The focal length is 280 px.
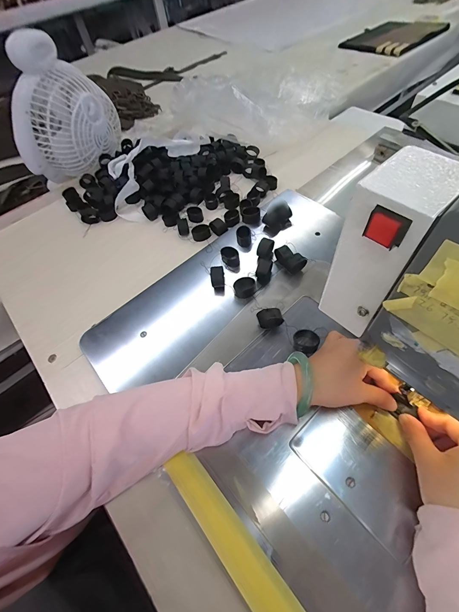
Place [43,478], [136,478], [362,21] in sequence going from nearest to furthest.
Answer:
[43,478] → [136,478] → [362,21]

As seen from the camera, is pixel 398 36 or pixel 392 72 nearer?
pixel 392 72

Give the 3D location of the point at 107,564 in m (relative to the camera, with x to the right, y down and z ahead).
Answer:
(-0.149, 0.316, 0.352)

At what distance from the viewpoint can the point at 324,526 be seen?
0.880 ft

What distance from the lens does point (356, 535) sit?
260 mm

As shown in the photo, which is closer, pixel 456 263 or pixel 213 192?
pixel 456 263

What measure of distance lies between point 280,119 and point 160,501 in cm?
69.3

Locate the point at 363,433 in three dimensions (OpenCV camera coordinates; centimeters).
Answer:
(14.3, 13.6, 30.1)

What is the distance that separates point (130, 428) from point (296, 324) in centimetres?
23.0

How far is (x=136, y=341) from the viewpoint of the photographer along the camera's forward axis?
42.2cm

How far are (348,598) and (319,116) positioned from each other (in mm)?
803

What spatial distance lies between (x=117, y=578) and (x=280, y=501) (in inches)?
9.21

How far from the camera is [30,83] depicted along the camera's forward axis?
1.820 ft

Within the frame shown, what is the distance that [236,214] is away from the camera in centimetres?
51.1

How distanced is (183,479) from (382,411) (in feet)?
0.738

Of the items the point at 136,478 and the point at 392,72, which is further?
the point at 392,72

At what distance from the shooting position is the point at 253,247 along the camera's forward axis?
463 mm

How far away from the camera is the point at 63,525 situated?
26.5 centimetres

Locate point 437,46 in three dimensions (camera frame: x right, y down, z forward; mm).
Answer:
(903, -1125, 1183)

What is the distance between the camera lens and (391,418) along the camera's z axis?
0.305 meters

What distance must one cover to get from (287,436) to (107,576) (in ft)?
0.880

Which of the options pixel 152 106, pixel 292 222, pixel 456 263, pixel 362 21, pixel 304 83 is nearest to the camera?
pixel 456 263

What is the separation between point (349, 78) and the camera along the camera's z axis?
3.075 ft
